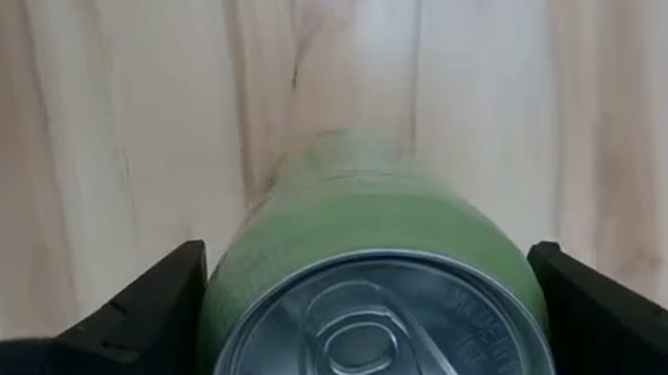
Where along the depth axis is the green can located at x=379, y=323, counting from the camera (centimeters)?
8.4cm.

distance from camera to the surface at x=255, y=313 (centimeters)?
8.1cm.

What's the distance from my viewpoint to the surface at x=255, y=154 (centimeters)?
20.1cm.

If I'm looking through this camera, how far away is the surface at x=446, y=67 (centimeters)?
20.1cm.

What is the distance between the camera and the surface at x=571, y=282 (centimeters)?
8.6cm.

How far into the scene is the surface at x=170, y=57, counting from the camera (centimeters)?
19.4cm.

How far into the scene is the surface at x=295, y=89, counting from the camera (centimeters)?
19.9cm.

